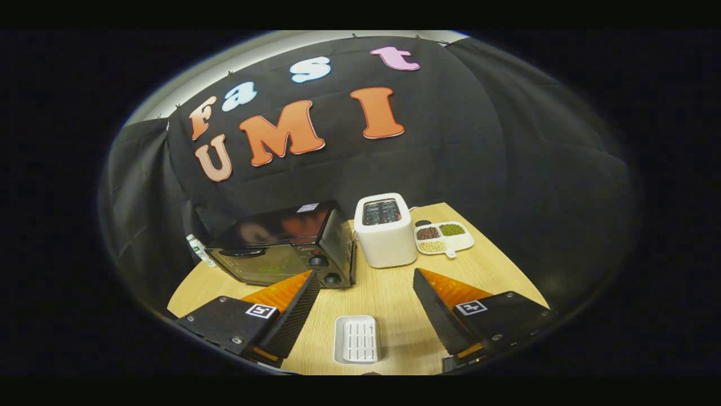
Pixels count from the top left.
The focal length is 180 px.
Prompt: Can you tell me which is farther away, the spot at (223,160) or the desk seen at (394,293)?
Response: The spot at (223,160)

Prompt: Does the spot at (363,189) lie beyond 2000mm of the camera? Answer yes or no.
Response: No

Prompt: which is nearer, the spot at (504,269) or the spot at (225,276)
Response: The spot at (504,269)

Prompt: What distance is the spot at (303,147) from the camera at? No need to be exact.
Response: ~623mm

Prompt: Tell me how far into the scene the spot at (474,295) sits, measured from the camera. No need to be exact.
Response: ~85mm

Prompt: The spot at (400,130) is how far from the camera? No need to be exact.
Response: ~590mm

